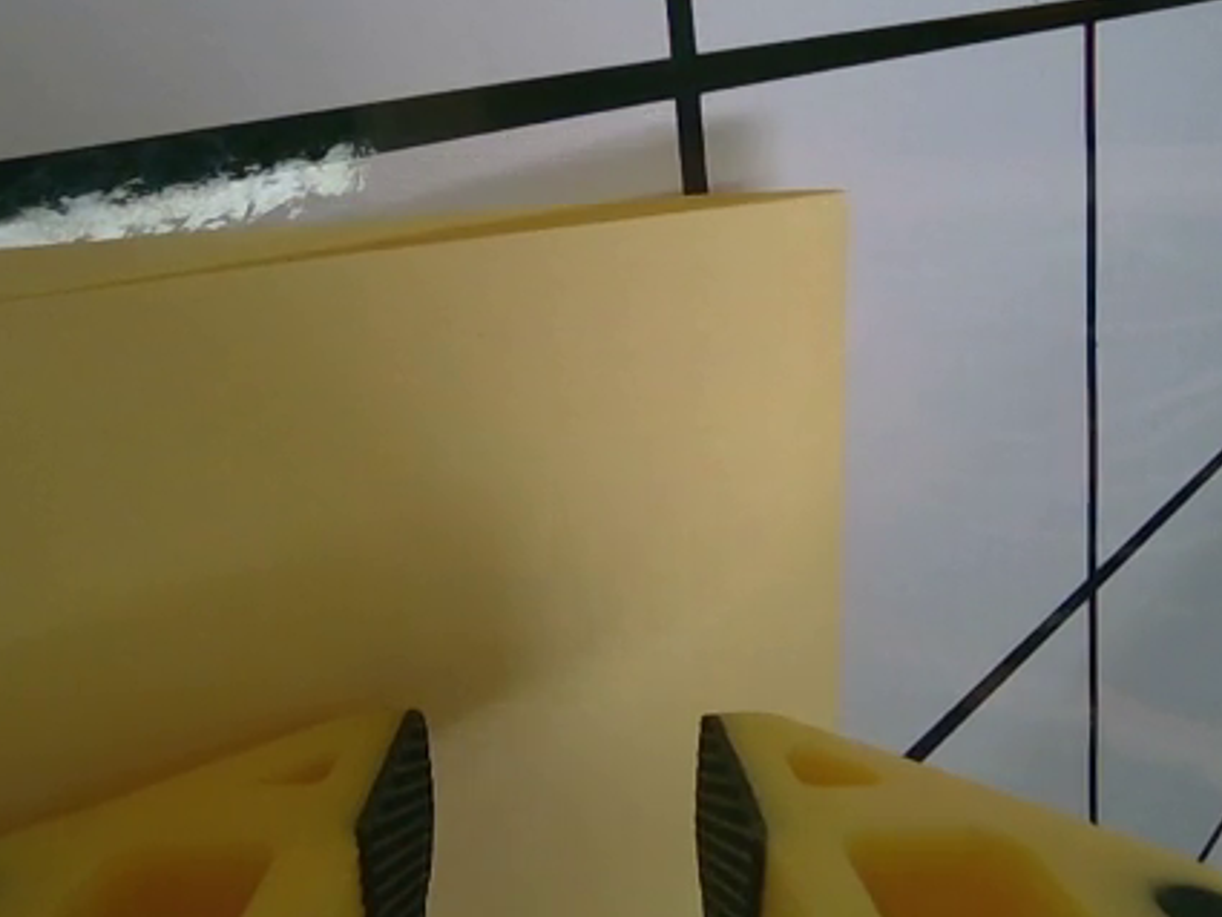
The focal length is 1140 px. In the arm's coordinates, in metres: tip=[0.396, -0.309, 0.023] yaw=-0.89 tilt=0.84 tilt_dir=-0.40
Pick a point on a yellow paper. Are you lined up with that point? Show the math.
Yellow paper: pixel (498, 478)
Where the gripper would land, going straight down: (489, 728)
Offset right in the image: about 0.000 m
Offset up in the image: about 0.023 m
Image right, in the arm's axes = (cos(yaw), sin(yaw)) = (cos(-0.89), sin(-0.89)) = (0.629, -0.777)
Image up, in the arm's axes = (-sin(yaw), cos(yaw)) = (0.777, 0.629)
Move = offset right * image right + offset up * image up = 0.000 * (0.629, -0.777) + 0.023 * (0.777, 0.629) = (0.018, 0.014) m
New position = tip + move = (0.396, -0.309) + (0.018, 0.014) = (0.414, -0.295) m
Distance to move = sqrt(0.018^2 + 0.014^2) = 0.023 m
Lined up (within 0.02 m)? 0.023 >= 0.02, so no
